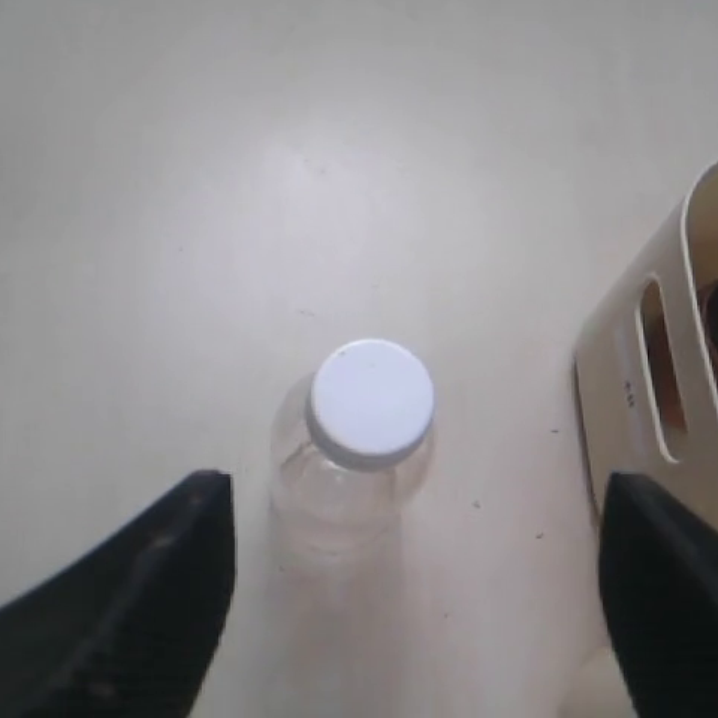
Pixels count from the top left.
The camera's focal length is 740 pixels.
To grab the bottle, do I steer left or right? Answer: left
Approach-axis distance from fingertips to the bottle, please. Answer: approximately 0.089 m
